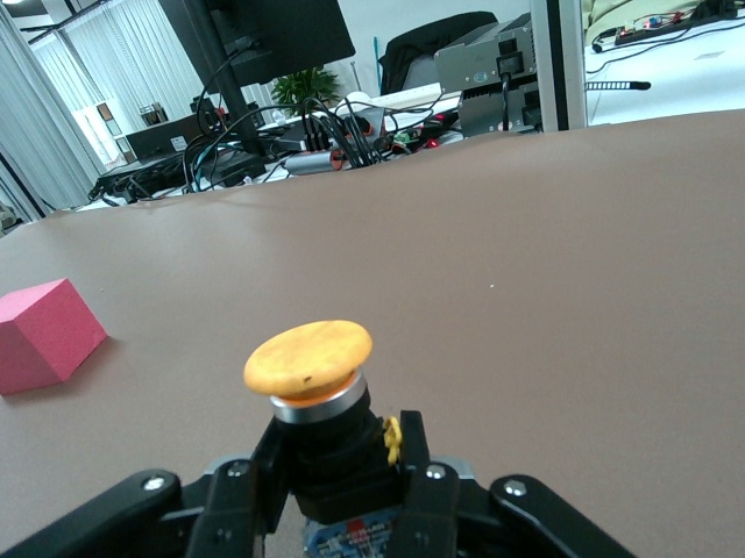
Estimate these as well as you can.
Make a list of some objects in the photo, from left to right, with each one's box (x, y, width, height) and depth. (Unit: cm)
- pink foam block: [0, 279, 107, 116], 32.7 cm
- black computer monitor: [159, 0, 196, 86], 82.9 cm
- gray metal box: [434, 14, 103, 79], 56.7 cm
- gray metal box: [459, 81, 81, 56], 59.7 cm

